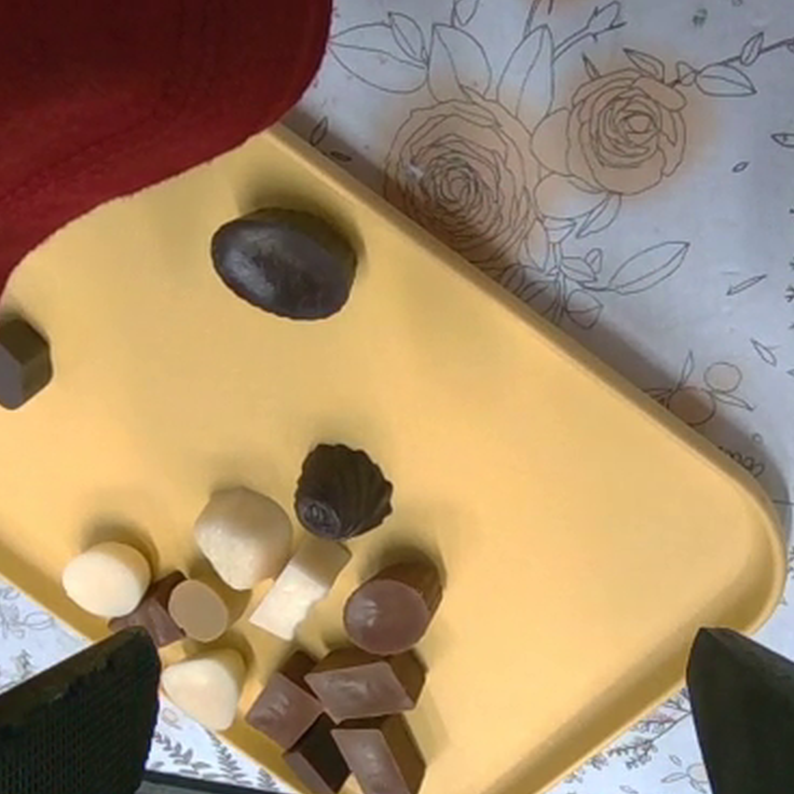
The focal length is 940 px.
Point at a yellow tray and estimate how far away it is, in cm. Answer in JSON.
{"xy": [596, 531], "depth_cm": 25.9}
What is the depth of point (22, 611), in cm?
39.4
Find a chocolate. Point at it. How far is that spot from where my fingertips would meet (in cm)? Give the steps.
Where the fingertips would meet: at (426, 641), depth ≈ 14.9 cm
Chocolate: at (344, 488), depth ≈ 27.1 cm
Ahead = object depth - fingertip depth = 27.1 - 14.9 = 12.2 cm
Right of the fingertips ≈ -2.5 cm
Down from the fingertips ≈ -2.9 cm
Total distance = √(ahead² + right² + down²) = √(12.2² + (-2.5)² + (-2.9)²) = 12.8 cm
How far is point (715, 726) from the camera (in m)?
0.136
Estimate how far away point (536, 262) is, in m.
0.225
